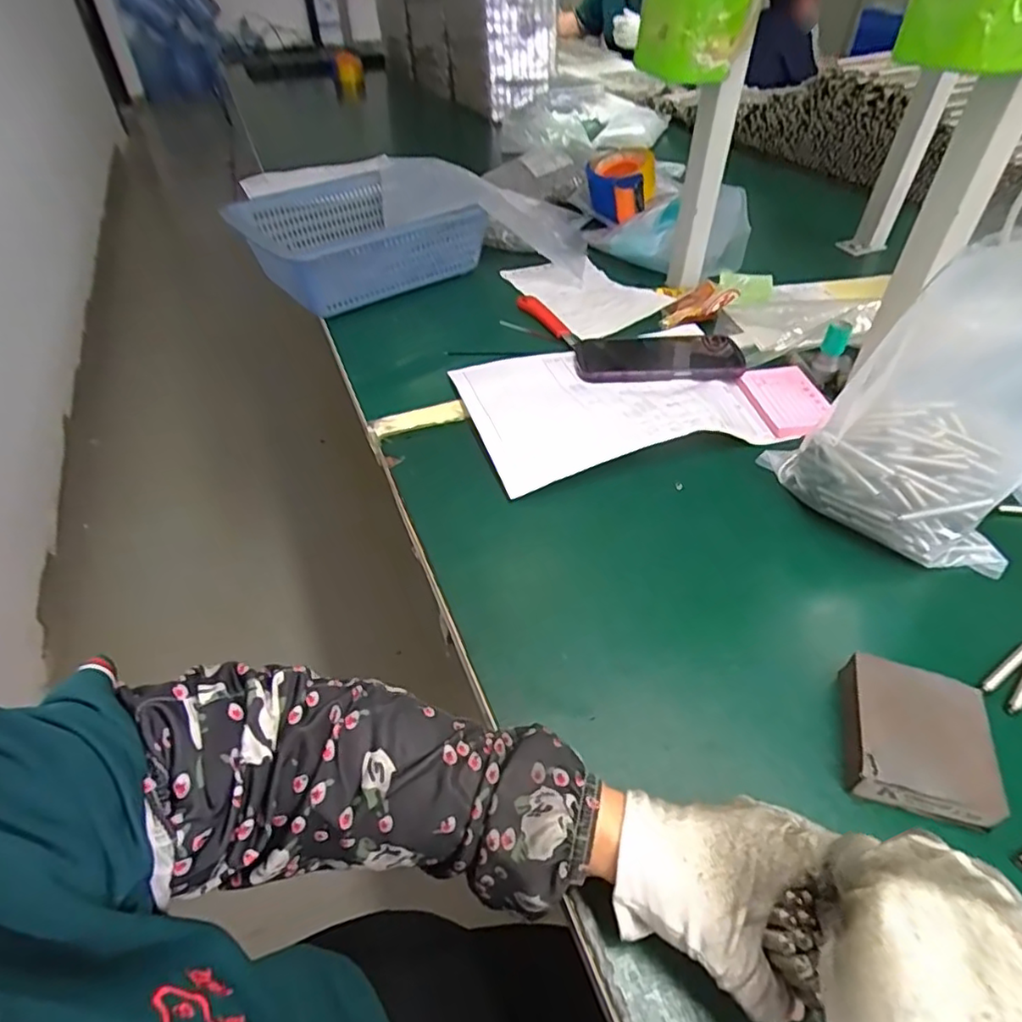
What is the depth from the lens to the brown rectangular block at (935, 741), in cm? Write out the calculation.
Edge pixels: (855, 653), (1008, 817)
True size across the view ≈ 12.8 cm
Size in the image = √((1008 − 855)² + (817 − 653)²) = 224 px
Focal length ≈ 610 px
Depth = focal length × true size / size in the image = 610 × 12.8 / 224 = 34.9 cm
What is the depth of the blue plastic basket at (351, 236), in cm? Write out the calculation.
Edge pixels: (259, 265), (483, 210)
True size across the view ≈ 30.5 cm
Size in the image = √((483 − 259)² + (265 − 210)²) = 231 px
Depth = focal length × true size / size in the image = 610 × 30.5 / 231 = 80.5 cm
